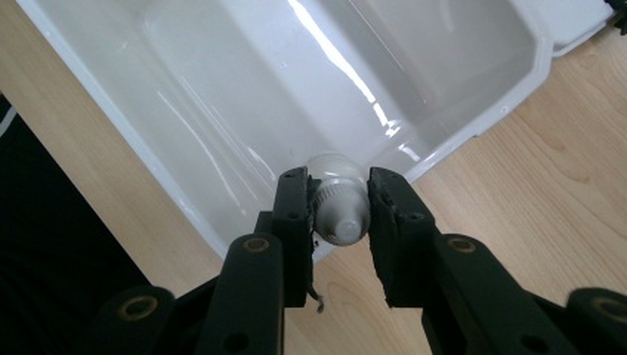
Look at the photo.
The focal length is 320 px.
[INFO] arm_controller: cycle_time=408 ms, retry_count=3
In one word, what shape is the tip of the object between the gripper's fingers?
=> Round
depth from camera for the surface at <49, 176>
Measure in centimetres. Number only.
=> 41.9
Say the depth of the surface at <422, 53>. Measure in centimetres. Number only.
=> 25.8
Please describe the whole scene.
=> A black two-fingered gripper grips a small pale object near the corner of a shiny white tray. The tray sits on a light wood-grain surface, with a dark area at the left edge. Part of another white object shows at the top right.
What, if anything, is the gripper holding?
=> The gripper is holding a small whitish object with a ridged, rounded end, like a little bottle.
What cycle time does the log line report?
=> The log line reports a cycle time of 408 ms.
